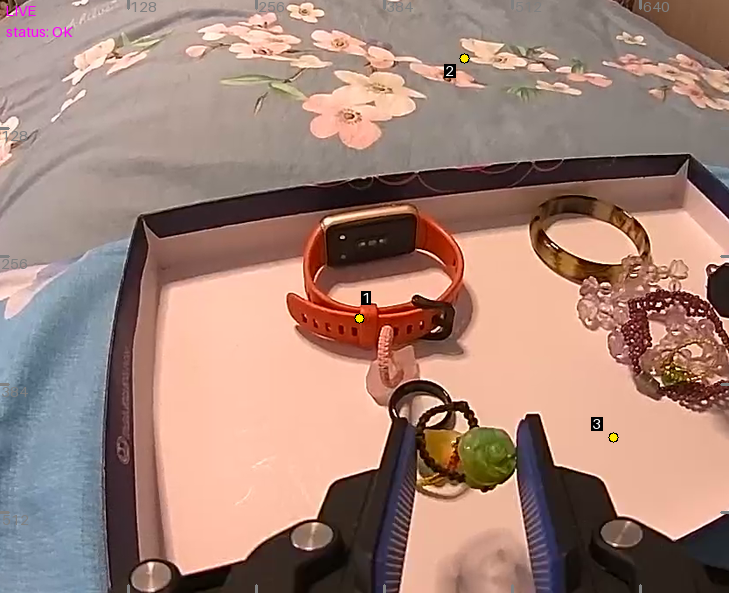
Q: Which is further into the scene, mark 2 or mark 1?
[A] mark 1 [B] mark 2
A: [B] mark 2
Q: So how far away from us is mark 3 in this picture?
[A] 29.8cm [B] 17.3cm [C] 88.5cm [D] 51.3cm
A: [B] 17.3cm
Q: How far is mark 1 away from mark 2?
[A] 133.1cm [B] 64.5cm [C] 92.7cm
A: [B] 64.5cm
